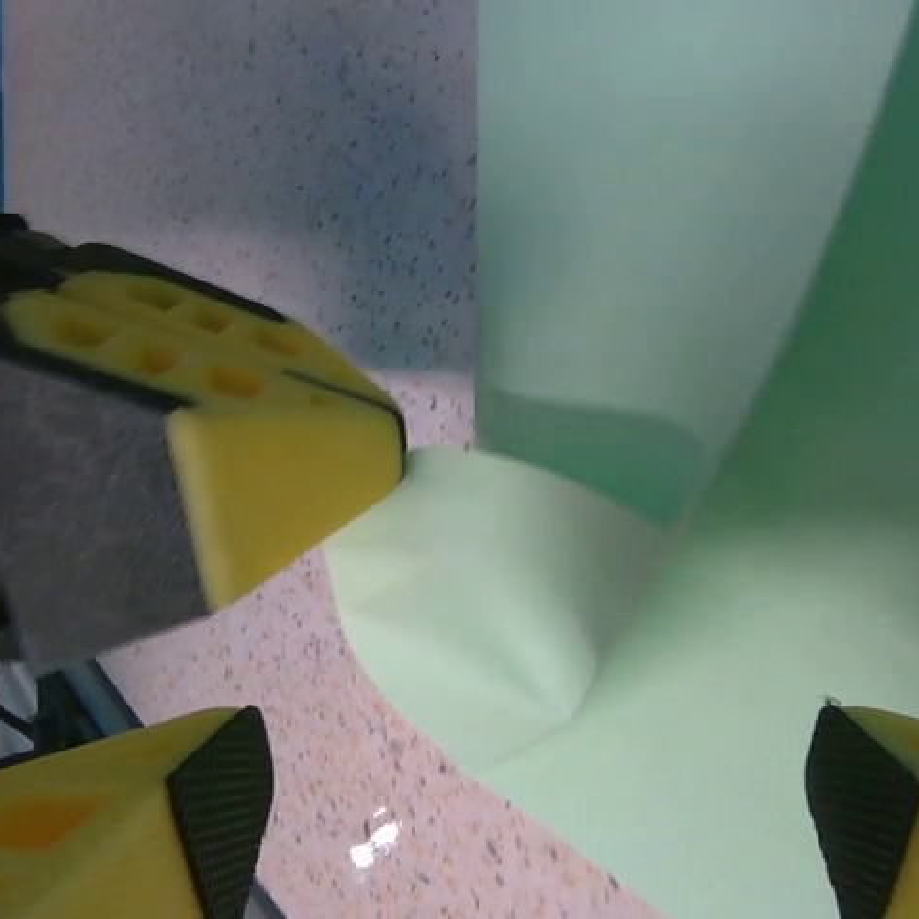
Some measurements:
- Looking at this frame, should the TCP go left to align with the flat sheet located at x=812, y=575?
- nope
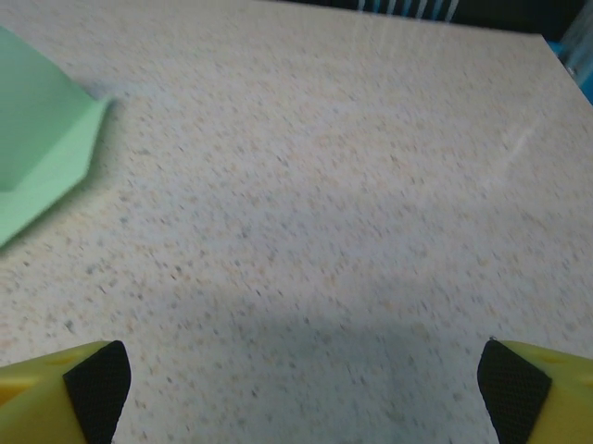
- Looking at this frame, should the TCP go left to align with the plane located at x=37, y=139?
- yep
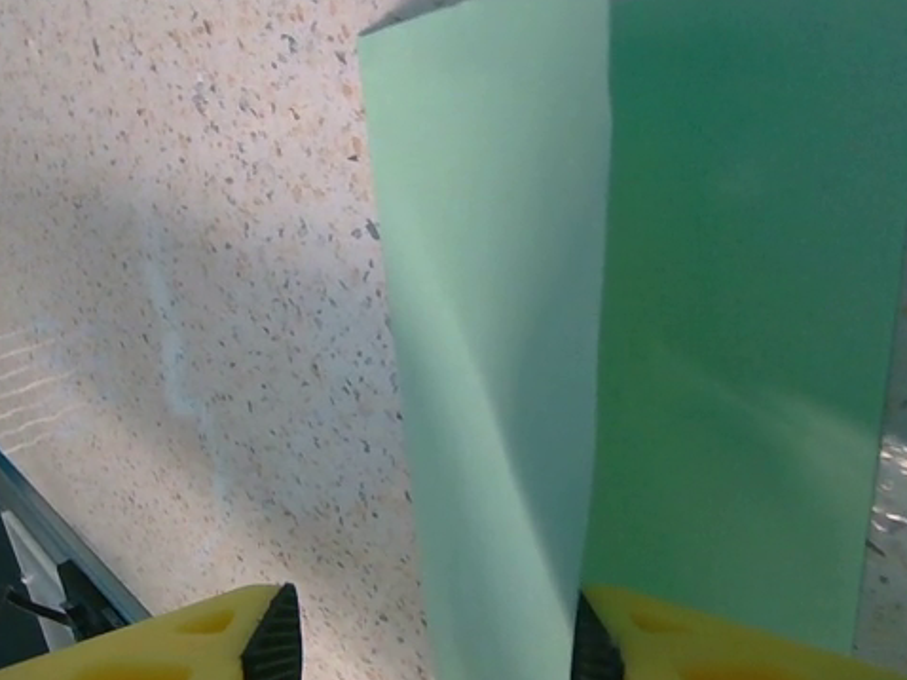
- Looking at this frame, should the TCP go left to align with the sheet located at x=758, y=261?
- nope
